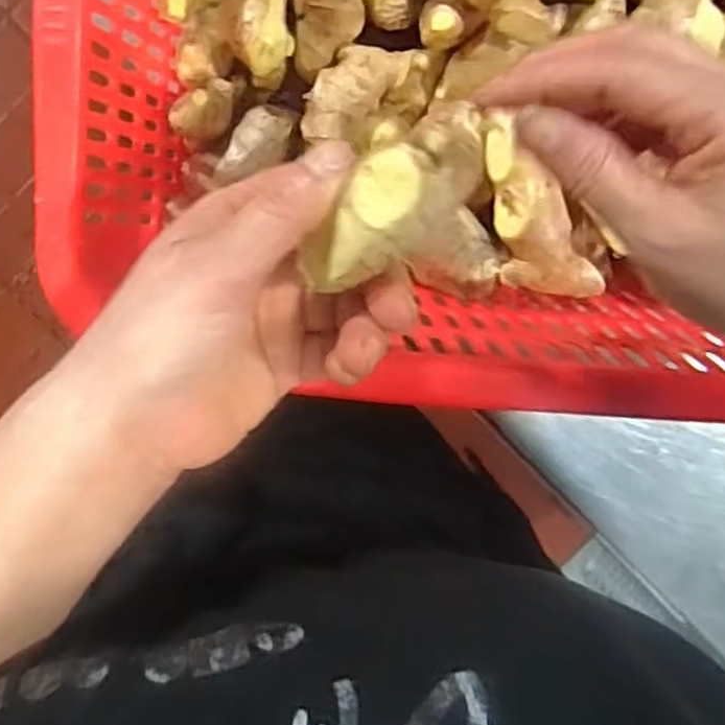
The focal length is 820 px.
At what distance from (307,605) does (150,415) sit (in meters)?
0.092

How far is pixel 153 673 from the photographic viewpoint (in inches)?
10.22

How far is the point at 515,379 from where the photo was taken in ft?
1.138

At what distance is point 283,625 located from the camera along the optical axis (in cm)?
28.1

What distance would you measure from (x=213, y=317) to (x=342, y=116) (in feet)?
0.622

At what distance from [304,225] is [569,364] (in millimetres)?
155

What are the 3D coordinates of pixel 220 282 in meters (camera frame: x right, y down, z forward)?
(-0.042, -0.024, 0.230)

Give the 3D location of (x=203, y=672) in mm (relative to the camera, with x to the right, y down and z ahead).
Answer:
(-52, 94, 263)

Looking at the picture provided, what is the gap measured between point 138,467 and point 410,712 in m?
0.103

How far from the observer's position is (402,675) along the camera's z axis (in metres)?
0.257

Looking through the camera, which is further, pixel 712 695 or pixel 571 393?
pixel 571 393

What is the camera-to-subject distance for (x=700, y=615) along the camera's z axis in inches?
20.38

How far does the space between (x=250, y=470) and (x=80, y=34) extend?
0.754 ft

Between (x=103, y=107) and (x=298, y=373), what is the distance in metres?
0.150

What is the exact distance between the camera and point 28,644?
26.8 cm

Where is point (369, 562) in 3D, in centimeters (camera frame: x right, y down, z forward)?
(0.0, 7.0, 31.1)

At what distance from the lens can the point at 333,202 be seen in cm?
23.9

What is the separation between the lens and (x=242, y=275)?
234mm

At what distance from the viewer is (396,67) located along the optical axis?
0.392 m
